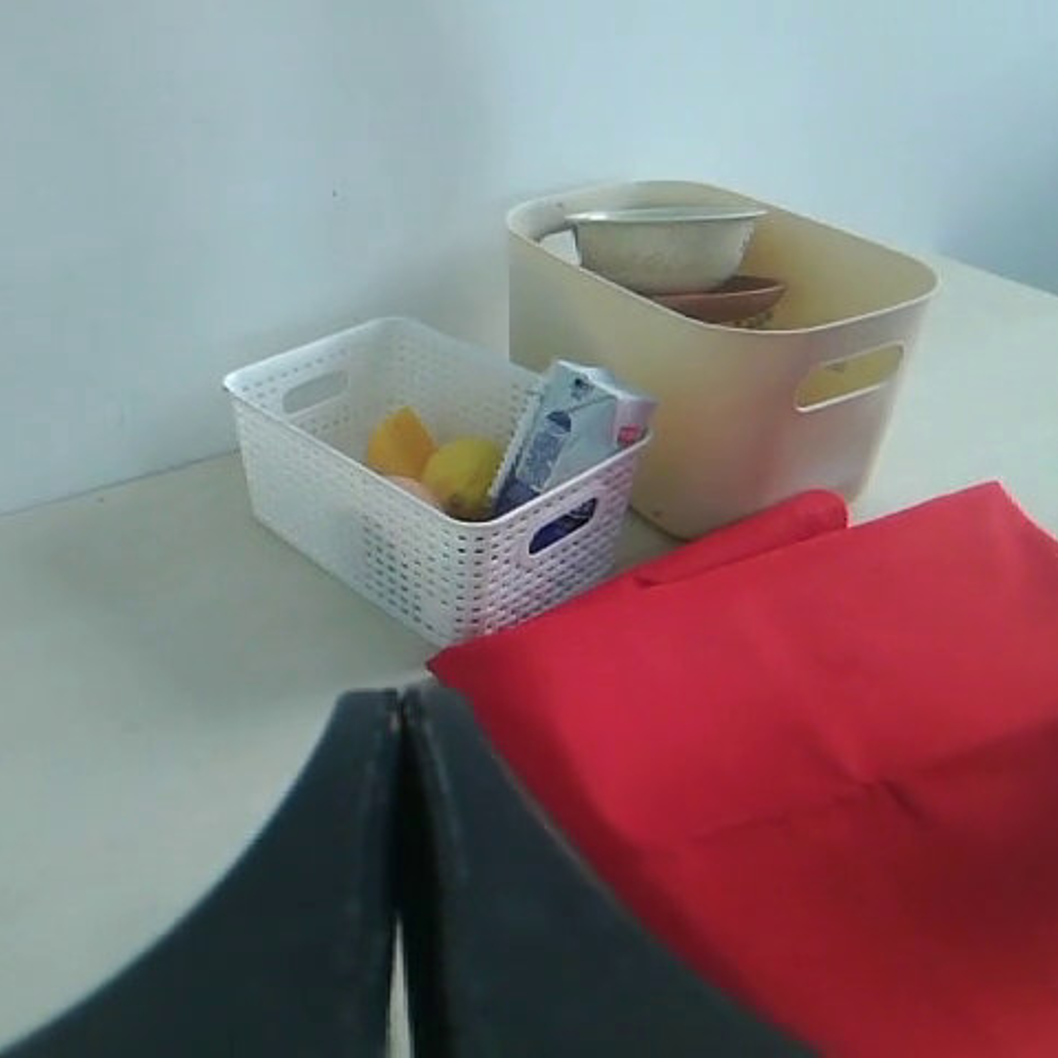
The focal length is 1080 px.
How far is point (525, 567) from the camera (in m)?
0.548
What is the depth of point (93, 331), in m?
0.646
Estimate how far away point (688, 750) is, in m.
0.477
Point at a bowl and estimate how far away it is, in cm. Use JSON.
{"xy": [655, 247], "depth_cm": 67.4}
